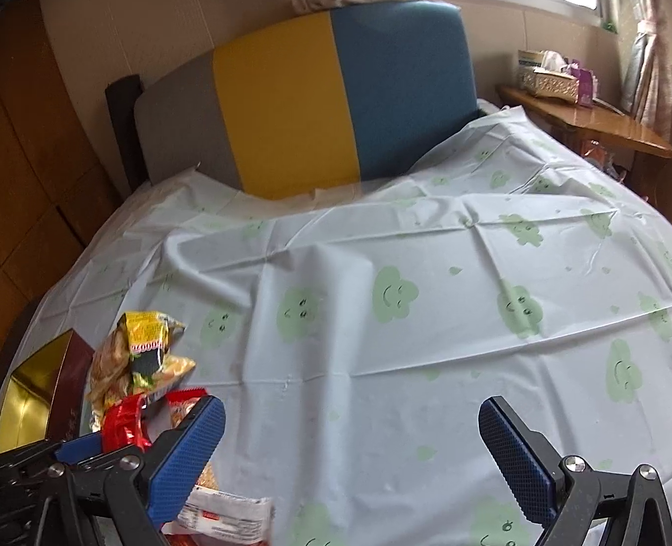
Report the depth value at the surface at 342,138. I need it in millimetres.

827

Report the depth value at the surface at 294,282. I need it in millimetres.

326

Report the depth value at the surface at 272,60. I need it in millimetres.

716

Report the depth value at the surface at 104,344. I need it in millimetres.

255

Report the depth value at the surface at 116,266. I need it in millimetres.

487

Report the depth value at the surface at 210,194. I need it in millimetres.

781

